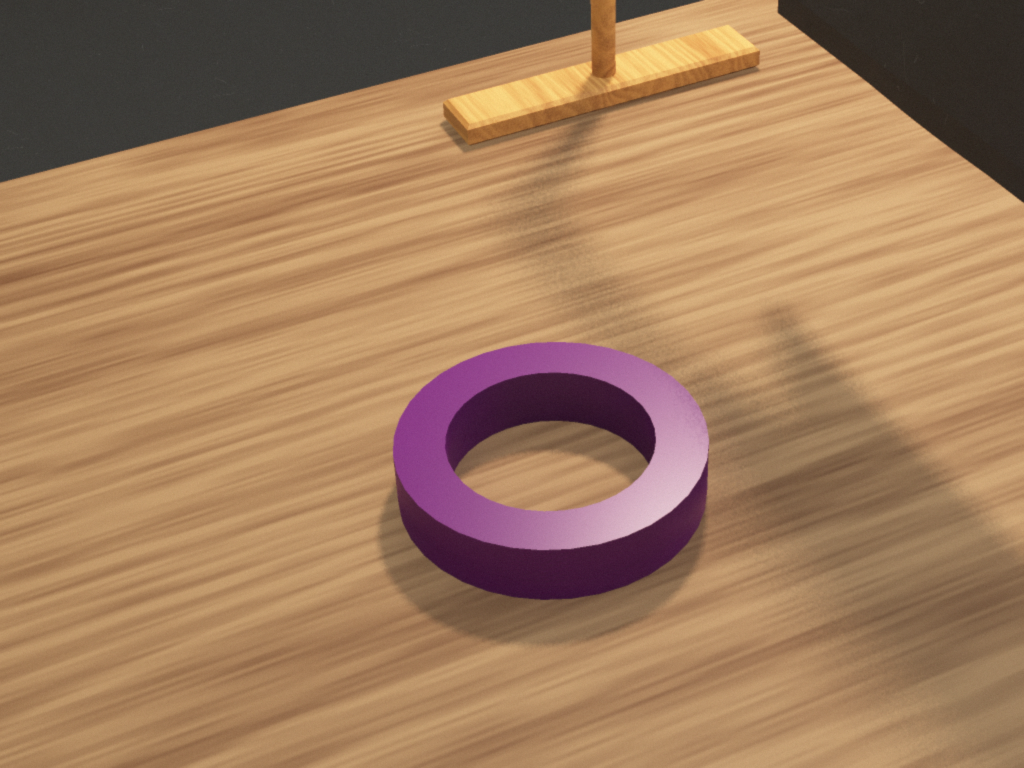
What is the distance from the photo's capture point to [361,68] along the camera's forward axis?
2700mm

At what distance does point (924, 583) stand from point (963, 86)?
16.8cm

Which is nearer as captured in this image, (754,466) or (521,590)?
(521,590)

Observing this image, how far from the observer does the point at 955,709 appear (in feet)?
1.807

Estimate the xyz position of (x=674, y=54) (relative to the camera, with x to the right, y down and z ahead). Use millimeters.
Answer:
(81, -164, 865)

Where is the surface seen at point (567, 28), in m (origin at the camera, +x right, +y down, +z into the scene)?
(0.089, -0.569, 2.774)

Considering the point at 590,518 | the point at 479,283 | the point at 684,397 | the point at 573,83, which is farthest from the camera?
the point at 573,83

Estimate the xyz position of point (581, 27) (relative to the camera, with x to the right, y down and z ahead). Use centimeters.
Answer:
(11.1, -57.0, 277.4)

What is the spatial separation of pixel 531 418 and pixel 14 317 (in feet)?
0.765

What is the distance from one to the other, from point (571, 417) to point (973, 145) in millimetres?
179

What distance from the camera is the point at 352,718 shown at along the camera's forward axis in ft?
1.832

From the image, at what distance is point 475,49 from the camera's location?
2.732 m

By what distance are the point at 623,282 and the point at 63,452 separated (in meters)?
0.241

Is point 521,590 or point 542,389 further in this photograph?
point 542,389

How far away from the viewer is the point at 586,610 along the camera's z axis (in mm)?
591

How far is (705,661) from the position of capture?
57.1cm

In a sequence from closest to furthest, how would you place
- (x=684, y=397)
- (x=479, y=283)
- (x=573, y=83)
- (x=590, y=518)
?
1. (x=590, y=518)
2. (x=684, y=397)
3. (x=479, y=283)
4. (x=573, y=83)

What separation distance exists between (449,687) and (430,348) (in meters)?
0.181

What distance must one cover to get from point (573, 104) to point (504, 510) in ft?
0.993

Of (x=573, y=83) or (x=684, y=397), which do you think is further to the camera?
(x=573, y=83)

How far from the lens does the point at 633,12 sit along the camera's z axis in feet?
9.207

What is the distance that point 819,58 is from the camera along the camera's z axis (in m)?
0.879

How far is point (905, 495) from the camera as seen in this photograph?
2.060 ft
